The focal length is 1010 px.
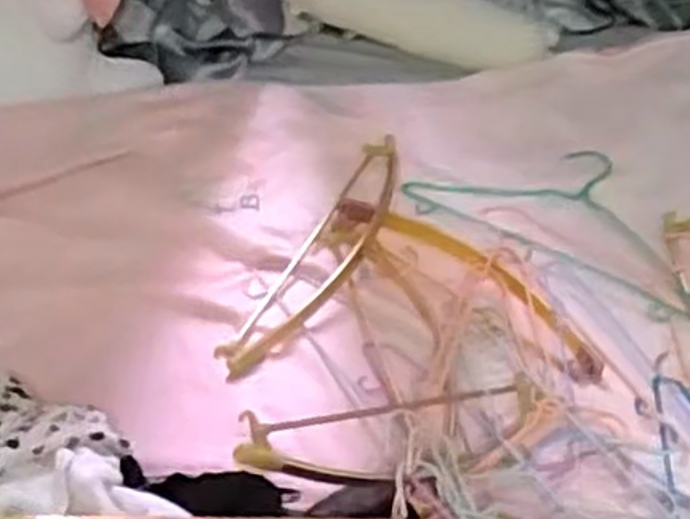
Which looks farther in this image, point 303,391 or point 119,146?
point 119,146

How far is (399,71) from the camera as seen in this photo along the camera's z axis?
1.356 meters

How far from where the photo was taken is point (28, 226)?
1.155 metres

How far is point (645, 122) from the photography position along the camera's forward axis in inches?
49.49

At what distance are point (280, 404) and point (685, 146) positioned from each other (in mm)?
588

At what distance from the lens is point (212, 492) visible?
887 millimetres

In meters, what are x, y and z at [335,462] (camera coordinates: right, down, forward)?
(-0.009, 0.197, 0.984)

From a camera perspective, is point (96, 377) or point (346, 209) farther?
point (346, 209)

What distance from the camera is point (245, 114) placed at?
1.306 meters

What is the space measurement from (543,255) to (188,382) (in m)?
0.421

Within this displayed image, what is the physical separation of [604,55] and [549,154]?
19.3 cm

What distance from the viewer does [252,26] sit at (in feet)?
4.314

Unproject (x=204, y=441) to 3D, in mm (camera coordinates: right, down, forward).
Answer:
(-140, 181, 1012)

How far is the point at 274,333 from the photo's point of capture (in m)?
1.078

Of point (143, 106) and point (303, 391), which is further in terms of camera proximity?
point (143, 106)

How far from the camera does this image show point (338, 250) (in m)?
1.168

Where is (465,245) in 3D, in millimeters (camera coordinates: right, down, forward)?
(136, -15, 1145)

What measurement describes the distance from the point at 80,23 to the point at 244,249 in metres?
0.334

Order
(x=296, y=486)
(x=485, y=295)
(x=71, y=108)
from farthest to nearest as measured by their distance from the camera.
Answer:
1. (x=71, y=108)
2. (x=485, y=295)
3. (x=296, y=486)

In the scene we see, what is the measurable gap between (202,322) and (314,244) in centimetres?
16.8

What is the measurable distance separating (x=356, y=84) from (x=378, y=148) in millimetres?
122

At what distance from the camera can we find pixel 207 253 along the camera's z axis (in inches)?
45.33

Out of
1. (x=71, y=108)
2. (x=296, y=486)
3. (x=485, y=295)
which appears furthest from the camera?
(x=71, y=108)
